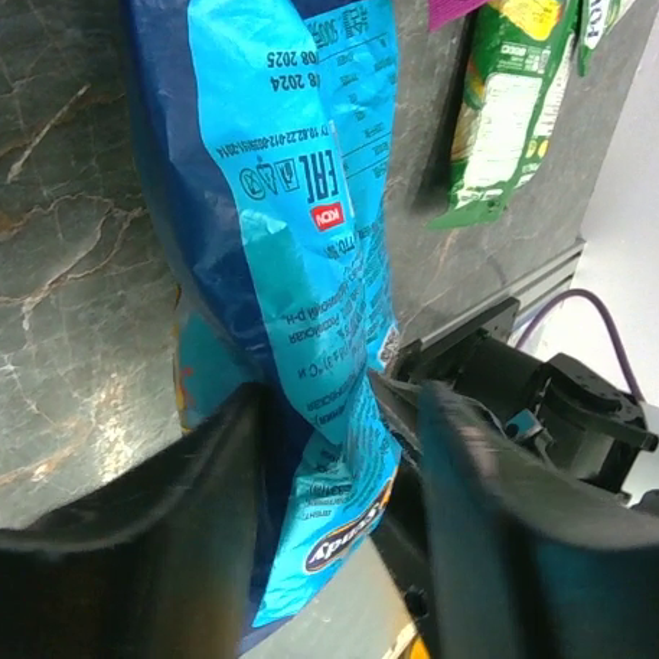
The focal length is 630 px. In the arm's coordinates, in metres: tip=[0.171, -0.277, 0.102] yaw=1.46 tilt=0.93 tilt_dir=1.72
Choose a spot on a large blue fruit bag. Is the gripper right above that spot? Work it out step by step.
Large blue fruit bag: at (263, 45)
Going straight down, the gripper lands at: (337, 392)
Error right in the image ≈ 0.013 m (measured parallel to the ground, though from here the point appears left of the landing spot)
Error up in the image ≈ 0.072 m
Image right, in the arm's axes = (cos(yaw), sin(yaw)) = (cos(1.46), sin(1.46)) = (0.111, 0.994)
Image up, in the arm's axes = (-sin(yaw), cos(yaw)) = (-0.994, 0.111)
Move = error right · image right + error up · image up = 0.013 · (0.111, 0.994) + 0.072 · (-0.994, 0.111) = (-0.070, 0.021) m
Target = tip + move = (0.171, -0.277) + (-0.070, 0.021) = (0.101, -0.256) m
Length of the move = √((-0.070)² + 0.021²) = 0.073 m
Lined up (within 0.02 m)? 0.073 ≥ 0.02, so no
